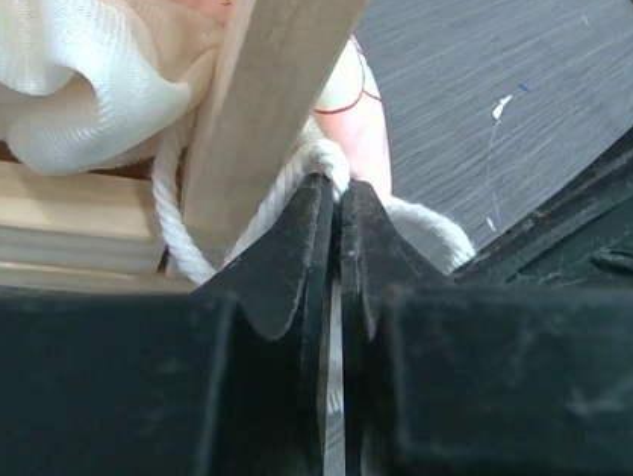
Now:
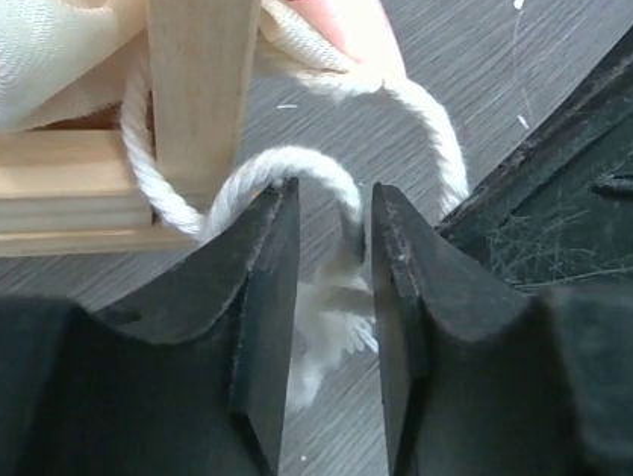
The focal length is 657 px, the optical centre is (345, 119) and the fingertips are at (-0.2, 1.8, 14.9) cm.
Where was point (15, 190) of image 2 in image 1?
[46, 222]
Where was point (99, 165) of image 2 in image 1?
[124, 211]
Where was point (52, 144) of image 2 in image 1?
[84, 186]
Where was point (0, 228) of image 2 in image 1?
[16, 256]
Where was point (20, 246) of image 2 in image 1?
[23, 276]
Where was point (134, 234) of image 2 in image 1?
[134, 279]
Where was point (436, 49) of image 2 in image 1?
[418, 145]
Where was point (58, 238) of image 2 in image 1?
[63, 274]
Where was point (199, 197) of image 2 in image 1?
[213, 253]
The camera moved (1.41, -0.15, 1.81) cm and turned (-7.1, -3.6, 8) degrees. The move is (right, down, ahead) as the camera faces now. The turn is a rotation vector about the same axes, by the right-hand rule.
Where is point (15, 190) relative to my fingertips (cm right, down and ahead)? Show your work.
In image 1: (46, 222)
Lens distortion: small
With the camera's turn undone = (46, 222) rotated by (7.1, 3.6, -8) degrees = (109, 174)
Shift in x = 109 − 15 = 94 px
Pixels from centre = 109 − 345 = -236 px
Depth = (focal length × move right − pixels from centre × move ahead) / shift = (657 × 1.41 − (-236) × 1.81) / 94 = (926.37 − (-427.16)) / 94 = 1353.53 / 94 = 14.4 cm
Right of the camera = (x − centre x) × depth / focal length = (15 − 345) × 14.4 / 657 = -7.2 cm
Down from the camera = (y − centre y) × depth / focal length = (190 − 119) × 14.4 / 657 = 1.6 cm
Offset = (right, down, depth) − fingertips = (-7.2, 1.6, 14.4) − (-0.2, 1.8, 14.9) = (-7.0, -0.2, -0.5) cm
Would closing now pinch that exact spot? no
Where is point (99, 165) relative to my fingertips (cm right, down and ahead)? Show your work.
In image 1: (124, 211)
Lens distortion: small
With the camera's turn undone = (124, 211) rotated by (7.1, 3.6, -8) degrees = (180, 154)
Shift in x = 180 − 99 = 81 px
Pixels from centre = 180 − 345 = -165 px
Depth = (focal length × move right − pixels from centre × move ahead) / shift = (657 × 1.41 − (-165) × 1.81) / 81 = (926.37 − (-298.65)) / 81 = 1225.02 / 81 = 15.1 cm
Right of the camera = (x − centre x) × depth / focal length = (99 − 345) × 15.1 / 657 = -5.7 cm
Down from the camera = (y − centre y) × depth / focal length = (165 − 119) × 15.1 / 657 = 1.1 cm
Offset = (right, down, depth) − fingertips = (-5.7, 1.1, 15.1) − (-0.2, 1.8, 14.9) = (-5.5, -0.7, 0.2) cm
Would closing now pinch that exact spot? no
